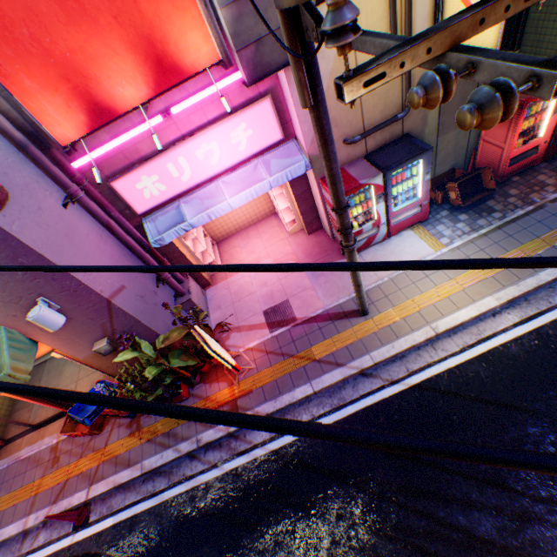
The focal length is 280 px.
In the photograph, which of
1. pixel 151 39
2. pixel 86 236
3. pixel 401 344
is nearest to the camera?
pixel 151 39

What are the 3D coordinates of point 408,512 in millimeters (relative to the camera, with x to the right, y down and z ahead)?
(2059, 3697, 4406)

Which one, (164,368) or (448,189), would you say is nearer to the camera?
(164,368)

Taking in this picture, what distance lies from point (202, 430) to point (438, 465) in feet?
15.0

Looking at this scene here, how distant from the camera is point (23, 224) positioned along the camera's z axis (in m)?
3.98

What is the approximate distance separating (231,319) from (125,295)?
115 inches

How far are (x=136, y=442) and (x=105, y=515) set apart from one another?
1412 mm

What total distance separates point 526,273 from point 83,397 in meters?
7.52

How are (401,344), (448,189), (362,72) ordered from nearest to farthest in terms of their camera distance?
(362,72) < (401,344) < (448,189)

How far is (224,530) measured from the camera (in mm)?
5090

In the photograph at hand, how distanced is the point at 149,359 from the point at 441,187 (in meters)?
8.76

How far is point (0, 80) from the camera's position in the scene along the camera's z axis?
12.6 feet

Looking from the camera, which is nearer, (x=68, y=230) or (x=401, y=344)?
(x=68, y=230)

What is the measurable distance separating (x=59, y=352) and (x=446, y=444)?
733 centimetres

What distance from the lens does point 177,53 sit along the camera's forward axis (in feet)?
13.8

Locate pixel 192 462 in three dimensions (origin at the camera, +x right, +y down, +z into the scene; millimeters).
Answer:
(-1841, 3953, 5980)

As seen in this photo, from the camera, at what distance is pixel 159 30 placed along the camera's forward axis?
398cm

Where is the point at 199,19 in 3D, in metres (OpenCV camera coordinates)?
(-1.14, -3.75, 4.03)

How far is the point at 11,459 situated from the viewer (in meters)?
7.45

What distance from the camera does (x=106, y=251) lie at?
18.3ft

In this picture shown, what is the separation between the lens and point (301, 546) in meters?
4.60

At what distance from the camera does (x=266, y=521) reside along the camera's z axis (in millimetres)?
4953

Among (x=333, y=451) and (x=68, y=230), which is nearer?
(x=68, y=230)
